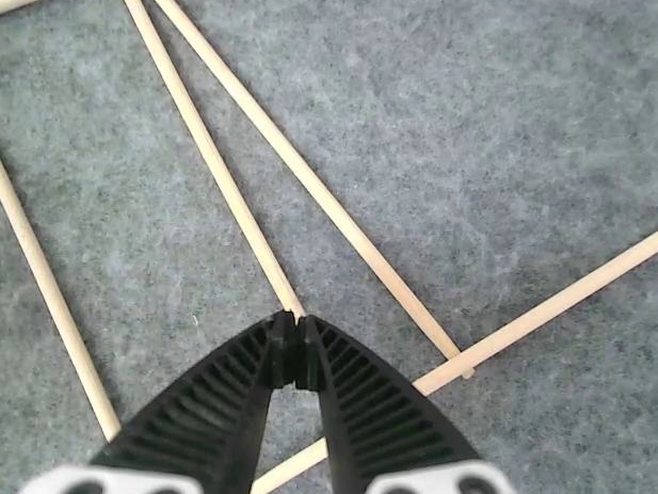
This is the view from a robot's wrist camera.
The image puts pixel (27, 121) at a depth of 18.5 cm.
The camera is separated from pixel (284, 84) by 17.7 cm.
Pixel (69, 394) appears at a camera distance of 17.1 cm.
The straight-line distance between pixel (69, 394) and pixel (284, 84) is 13.4 cm.
A straight line from pixel (27, 121) to pixel (589, 93) would be 20.5 cm long.
Of pixel (101, 190) and pixel (609, 354), the one nearer the lens is pixel (609, 354).
Looking through the camera, pixel (589, 93) is about 16.3 cm away.
